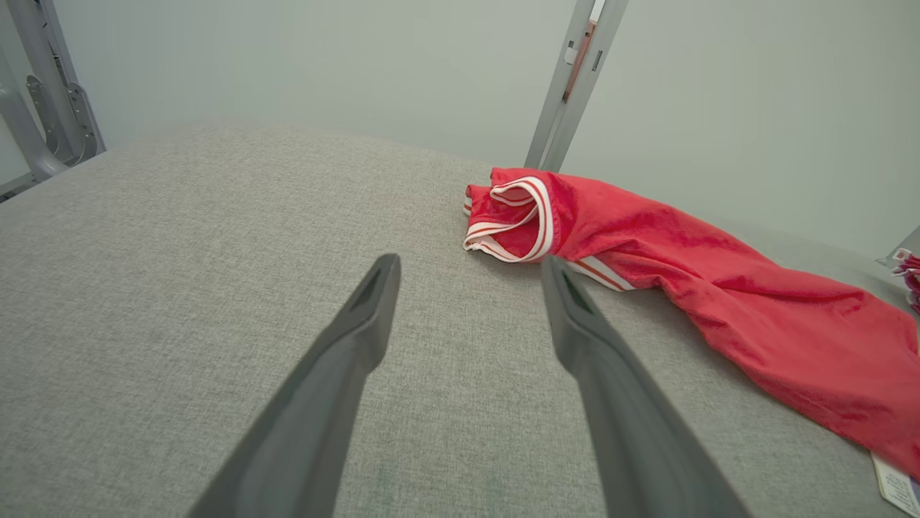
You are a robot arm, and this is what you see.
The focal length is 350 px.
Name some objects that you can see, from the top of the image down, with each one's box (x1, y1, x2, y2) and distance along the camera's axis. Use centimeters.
- grey metal frame: [525, 0, 628, 172], 71.8 cm
- red cloth garment: [464, 168, 920, 478], 25.0 cm

